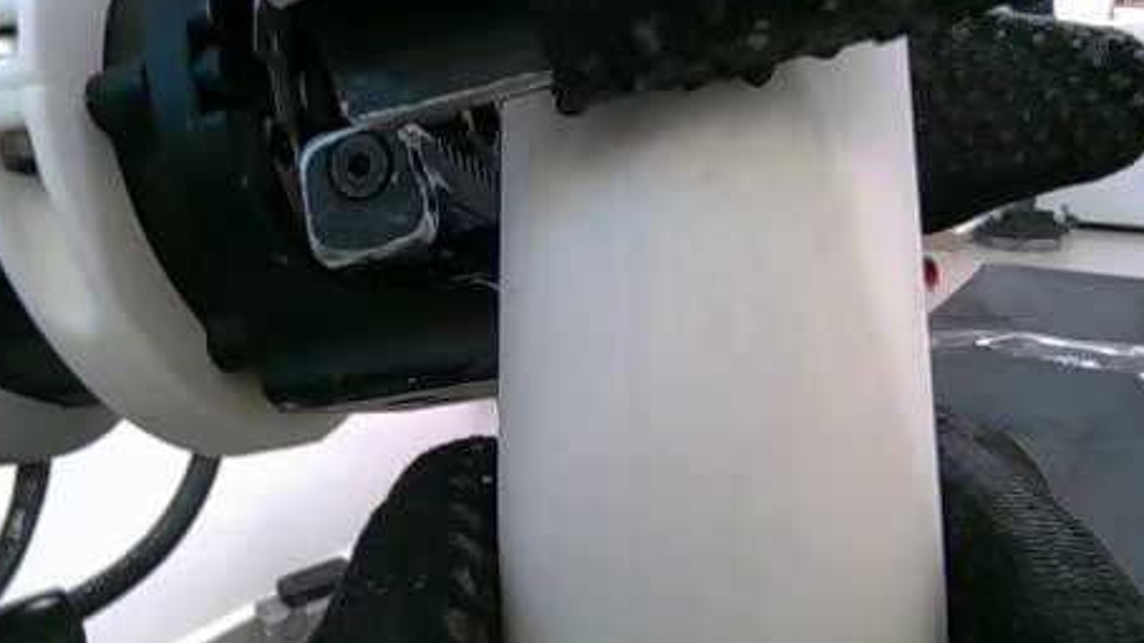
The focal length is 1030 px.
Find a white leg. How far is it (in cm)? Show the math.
Pixel: (724, 616)
Edge pixels: (502, 552), (938, 552)
Apparent span = 938 - 502 = 436 px
Real span ≈ 3.0 cm
Distance = focal length · real span / apparent span = 1030 · 3.0 / 436 = 7.1 cm
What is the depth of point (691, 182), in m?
0.07
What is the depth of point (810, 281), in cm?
6.9
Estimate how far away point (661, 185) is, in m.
0.07
